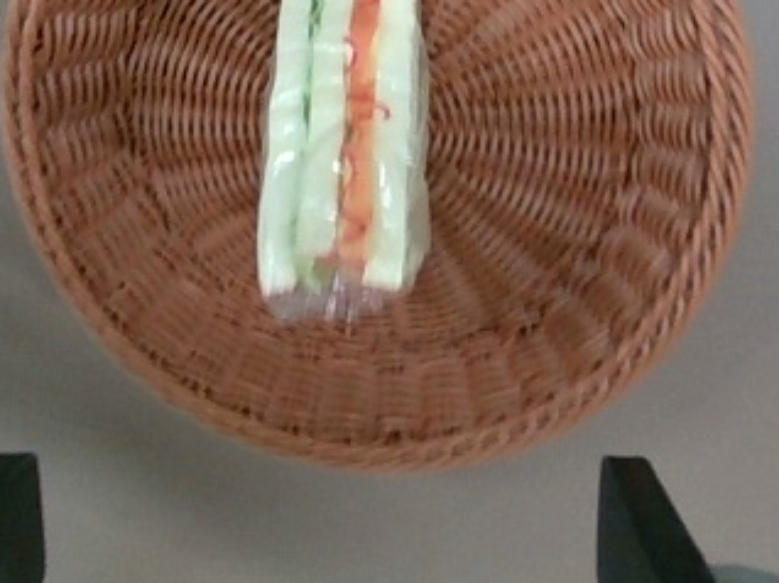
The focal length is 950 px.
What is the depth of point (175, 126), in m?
0.42
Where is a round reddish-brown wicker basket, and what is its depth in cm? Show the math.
Position in the image: (591, 57)
Opposite edges: (3, 102), (750, 102)
Span in the image = 750 - 3 = 747 px
Physical span ≈ 28.8 cm
Distance from the camera = focal length * physical span / span in the image = 950 * 28.8 / 747 = 36.6 cm
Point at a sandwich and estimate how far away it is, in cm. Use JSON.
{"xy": [344, 118], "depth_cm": 32.5}
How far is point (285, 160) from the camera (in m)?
0.32
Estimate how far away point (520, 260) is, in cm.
41.8
